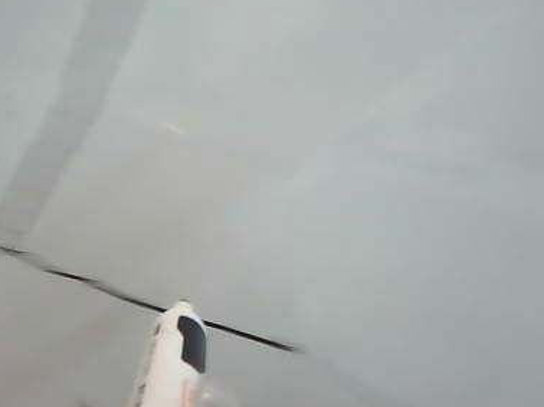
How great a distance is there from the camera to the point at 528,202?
0.385m

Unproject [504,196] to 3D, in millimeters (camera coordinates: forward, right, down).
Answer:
(387, 131, -5)

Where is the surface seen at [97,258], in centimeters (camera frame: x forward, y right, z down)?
(43.2, -11.7, 3.7)

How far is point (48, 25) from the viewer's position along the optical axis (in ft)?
1.506

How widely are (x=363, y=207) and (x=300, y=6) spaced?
13.8cm

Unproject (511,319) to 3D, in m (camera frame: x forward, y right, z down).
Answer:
(0.366, 0.126, 0.061)

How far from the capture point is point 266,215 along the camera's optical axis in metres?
0.402

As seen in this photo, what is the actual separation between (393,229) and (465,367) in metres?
0.081

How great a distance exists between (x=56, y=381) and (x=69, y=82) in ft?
0.673

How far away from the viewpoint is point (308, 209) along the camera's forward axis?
396mm

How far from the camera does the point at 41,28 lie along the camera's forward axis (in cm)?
46.0

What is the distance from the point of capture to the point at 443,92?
41.0cm

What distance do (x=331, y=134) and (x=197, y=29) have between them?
114 millimetres

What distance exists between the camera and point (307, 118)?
1.355 ft

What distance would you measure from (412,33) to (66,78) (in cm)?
23.7

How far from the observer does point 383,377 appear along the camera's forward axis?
0.368 meters

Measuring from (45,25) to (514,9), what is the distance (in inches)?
12.42

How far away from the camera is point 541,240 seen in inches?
14.78
